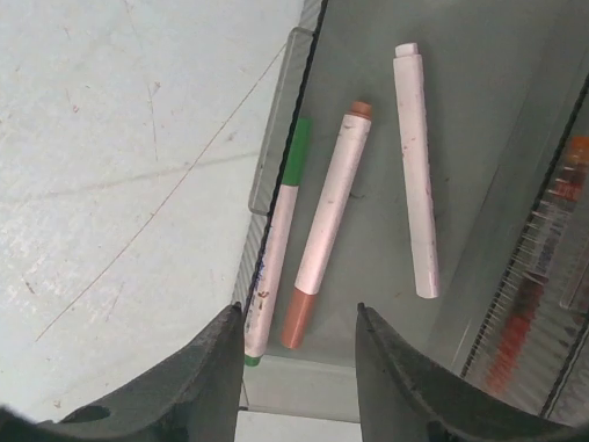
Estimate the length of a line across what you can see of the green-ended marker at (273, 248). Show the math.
True size ≈ 12.3 cm
Endpoints: (249, 365), (300, 118)
Size in pixels = √((300 − 249)² + (365 − 118)²) = 252 px
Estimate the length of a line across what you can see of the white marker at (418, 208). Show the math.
True size ≈ 12.1 cm
Endpoints: (406, 44), (426, 298)
Size in pixels = √((426 − 406)² + (298 − 44)²) = 255 px
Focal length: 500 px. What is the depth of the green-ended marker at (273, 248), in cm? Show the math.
Distance = focal length × true size / size in pixels = 500 × 12.3 / 252 = 24.4 cm
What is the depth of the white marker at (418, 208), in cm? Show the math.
Distance = focal length × true size / size in pixels = 500 × 12.1 / 255 = 23.7 cm
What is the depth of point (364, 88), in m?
0.24
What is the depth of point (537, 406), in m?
0.18
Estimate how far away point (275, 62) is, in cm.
22.8
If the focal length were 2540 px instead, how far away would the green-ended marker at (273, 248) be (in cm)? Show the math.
Distance = focal length × true size / size in pixels = 2540 × 12.3 / 252 = 124.0 cm
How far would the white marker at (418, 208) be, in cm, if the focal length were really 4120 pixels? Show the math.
Distance = focal length × true size / size in pixels = 4120 × 12.1 / 255 = 195.5 cm
